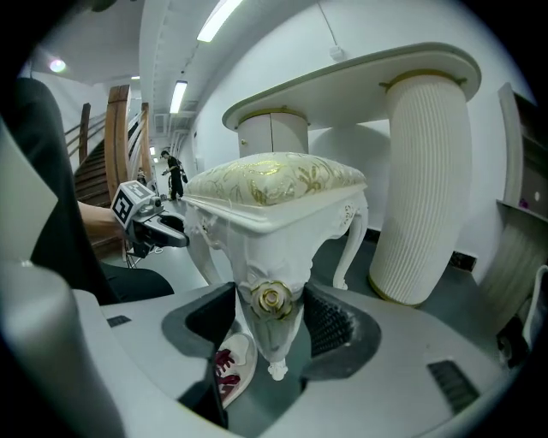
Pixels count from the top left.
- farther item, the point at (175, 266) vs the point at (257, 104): the point at (175, 266)
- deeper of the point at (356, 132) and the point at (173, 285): the point at (356, 132)
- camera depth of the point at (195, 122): 2.684 m
